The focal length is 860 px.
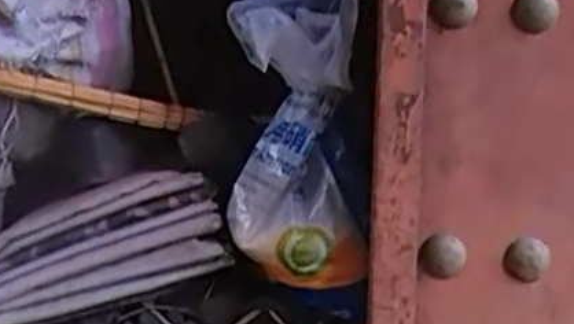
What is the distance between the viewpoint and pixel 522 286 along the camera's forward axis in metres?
1.230

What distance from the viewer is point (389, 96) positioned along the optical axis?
1175mm

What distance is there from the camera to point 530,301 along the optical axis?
123.1cm

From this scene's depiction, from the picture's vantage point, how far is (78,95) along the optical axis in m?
1.477

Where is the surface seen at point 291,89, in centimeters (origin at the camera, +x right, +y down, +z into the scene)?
(0.8, -12.2, 145.1)

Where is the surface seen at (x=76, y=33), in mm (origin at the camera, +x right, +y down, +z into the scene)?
(-362, -221, 1491)

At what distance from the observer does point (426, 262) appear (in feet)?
4.048

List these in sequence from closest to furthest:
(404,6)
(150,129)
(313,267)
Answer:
(404,6)
(313,267)
(150,129)

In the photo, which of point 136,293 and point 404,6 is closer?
point 404,6

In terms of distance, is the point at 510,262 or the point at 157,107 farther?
the point at 157,107

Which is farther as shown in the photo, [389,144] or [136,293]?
[136,293]

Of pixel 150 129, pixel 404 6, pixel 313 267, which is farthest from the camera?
pixel 150 129

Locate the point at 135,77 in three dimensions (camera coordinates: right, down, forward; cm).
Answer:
(-28.6, -15.9, 163.2)

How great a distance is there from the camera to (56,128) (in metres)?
1.517

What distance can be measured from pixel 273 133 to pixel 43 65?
1.323ft

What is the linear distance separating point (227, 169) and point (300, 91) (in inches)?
8.07

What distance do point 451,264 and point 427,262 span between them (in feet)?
0.122

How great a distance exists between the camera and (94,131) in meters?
1.500

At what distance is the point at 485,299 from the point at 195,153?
0.610 meters

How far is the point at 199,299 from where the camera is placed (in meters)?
1.418

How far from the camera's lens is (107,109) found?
4.829 feet

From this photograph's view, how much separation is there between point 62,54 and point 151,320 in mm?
477

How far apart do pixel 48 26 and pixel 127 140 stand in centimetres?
23.1
